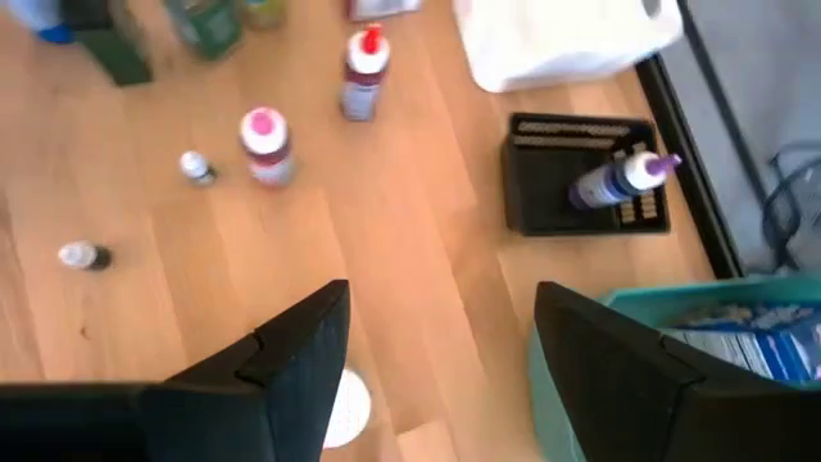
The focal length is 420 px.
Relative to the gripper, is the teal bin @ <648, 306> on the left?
No.
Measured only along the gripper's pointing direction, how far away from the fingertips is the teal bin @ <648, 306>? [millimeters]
Approx. 260 mm.
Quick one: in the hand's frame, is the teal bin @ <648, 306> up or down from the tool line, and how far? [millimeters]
Down by 159 mm.
